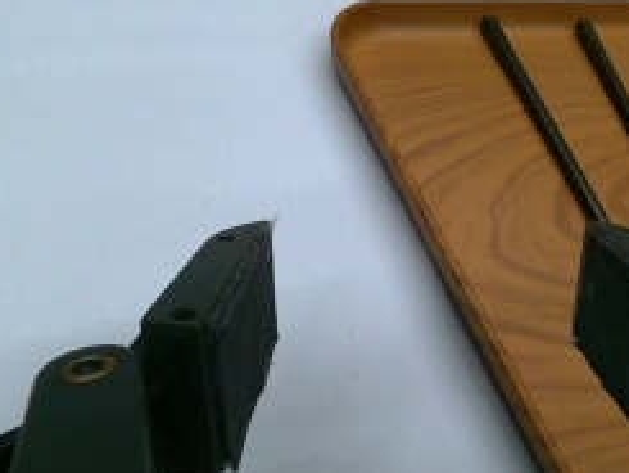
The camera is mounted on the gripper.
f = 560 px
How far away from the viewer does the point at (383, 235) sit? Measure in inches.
Depth: 6.9 in.
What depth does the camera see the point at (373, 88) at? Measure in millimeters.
The depth is 216 mm.
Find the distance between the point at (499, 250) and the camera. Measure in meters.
It's roughly 0.172 m from the lens.
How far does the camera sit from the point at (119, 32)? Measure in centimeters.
The point at (119, 32) sits about 21.1 cm away.
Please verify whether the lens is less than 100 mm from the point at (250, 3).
no
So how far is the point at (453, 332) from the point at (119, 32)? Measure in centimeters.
15.7 cm or so.
